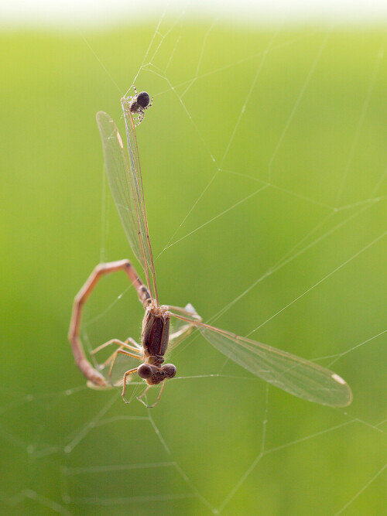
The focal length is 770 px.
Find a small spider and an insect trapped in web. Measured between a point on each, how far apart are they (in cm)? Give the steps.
Small spider: pixel (138, 104), depth ≈ 7.3 cm
Insect trapped in web: pixel (162, 314), depth ≈ 7.9 cm
Difference in the image plane ≈ 2.1 cm
Depth difference = 7.9 - 7.3 = 0.6 cm
Distance = √(difference in the image plane² + depth difference²) = √(2.1² + 0.6²) = 2.2 cm
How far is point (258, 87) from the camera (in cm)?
11.8
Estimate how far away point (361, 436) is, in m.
0.102
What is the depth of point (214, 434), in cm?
11.8
